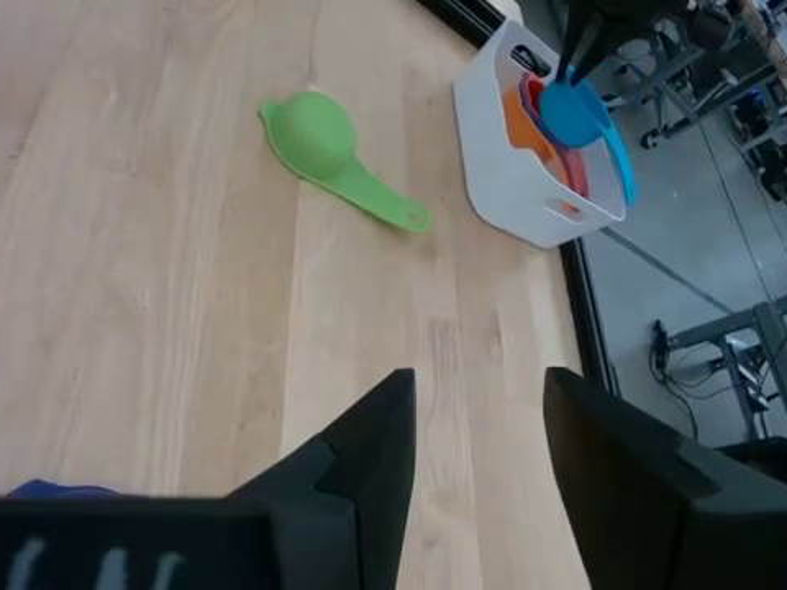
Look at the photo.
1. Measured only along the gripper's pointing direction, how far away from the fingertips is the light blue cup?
Around 16 in.
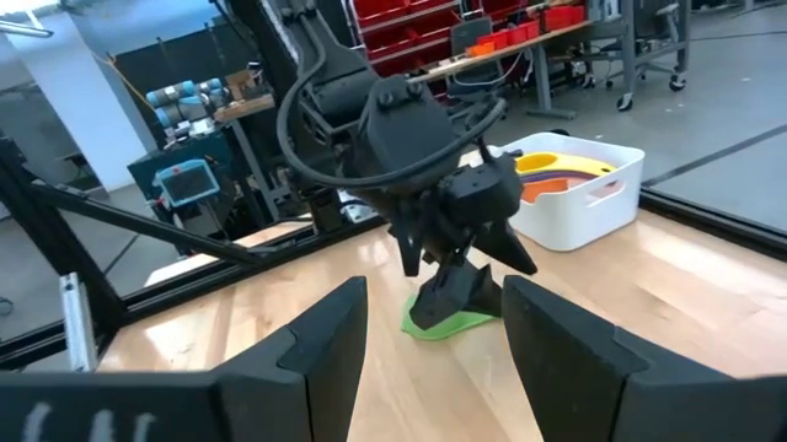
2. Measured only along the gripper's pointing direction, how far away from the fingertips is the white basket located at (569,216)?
Around 12 in.
